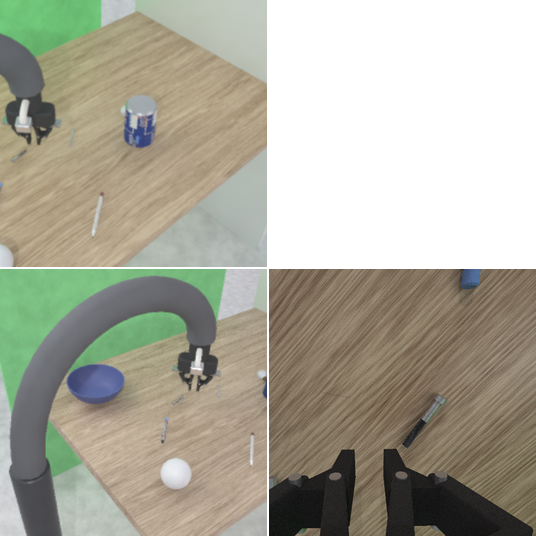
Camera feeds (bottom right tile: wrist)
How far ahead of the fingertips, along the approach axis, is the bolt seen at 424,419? Something like 3.5cm.
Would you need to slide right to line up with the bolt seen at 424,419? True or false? true
